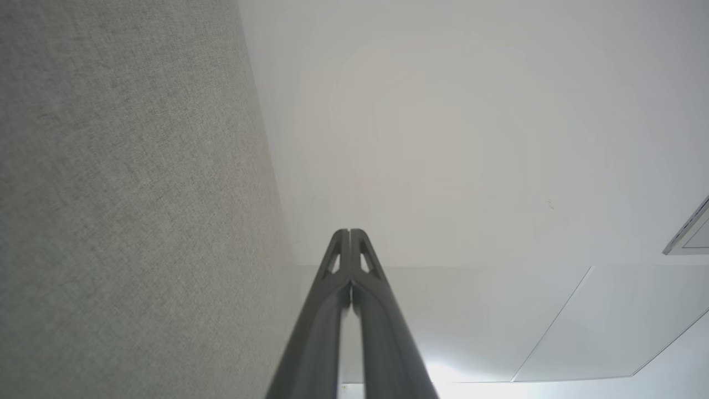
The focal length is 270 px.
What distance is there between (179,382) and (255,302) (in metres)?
0.131

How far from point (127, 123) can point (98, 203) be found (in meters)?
0.050

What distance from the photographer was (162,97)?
181 mm

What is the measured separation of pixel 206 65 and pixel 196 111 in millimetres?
52

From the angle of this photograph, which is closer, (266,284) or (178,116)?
(178,116)

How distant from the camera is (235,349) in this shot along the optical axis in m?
0.274

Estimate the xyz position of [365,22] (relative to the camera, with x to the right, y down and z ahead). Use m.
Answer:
(0.015, -0.272, 0.386)

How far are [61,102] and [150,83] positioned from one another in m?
0.062

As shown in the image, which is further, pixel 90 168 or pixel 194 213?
pixel 194 213

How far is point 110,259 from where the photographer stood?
0.468 feet

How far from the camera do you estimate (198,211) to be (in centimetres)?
21.8

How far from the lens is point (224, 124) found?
0.881 ft

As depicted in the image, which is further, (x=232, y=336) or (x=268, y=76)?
(x=268, y=76)

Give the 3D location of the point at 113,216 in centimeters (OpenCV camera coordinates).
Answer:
(-13.3, 0.3, 14.5)

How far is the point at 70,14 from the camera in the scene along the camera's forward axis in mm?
119

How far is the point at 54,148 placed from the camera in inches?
4.52

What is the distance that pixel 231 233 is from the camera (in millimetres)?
273

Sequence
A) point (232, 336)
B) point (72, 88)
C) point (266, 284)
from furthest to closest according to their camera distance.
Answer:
point (266, 284)
point (232, 336)
point (72, 88)

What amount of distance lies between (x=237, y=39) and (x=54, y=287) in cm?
31.1

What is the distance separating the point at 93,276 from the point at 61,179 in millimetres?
51

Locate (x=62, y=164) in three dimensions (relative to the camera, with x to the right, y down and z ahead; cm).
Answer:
(-13.6, -2.1, 11.8)

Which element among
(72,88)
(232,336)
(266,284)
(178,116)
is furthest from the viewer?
(266,284)

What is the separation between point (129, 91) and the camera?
0.507ft
